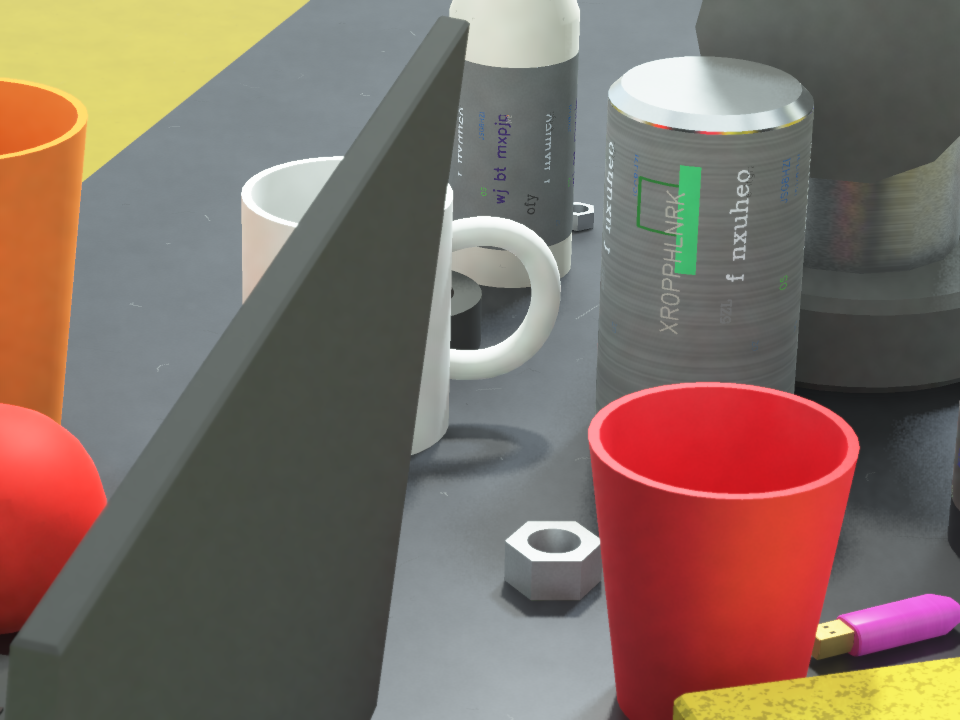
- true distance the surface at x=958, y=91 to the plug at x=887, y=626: 21.3 cm
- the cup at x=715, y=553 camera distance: 81.0 cm
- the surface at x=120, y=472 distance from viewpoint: 99.2 cm
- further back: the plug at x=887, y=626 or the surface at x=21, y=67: the surface at x=21, y=67
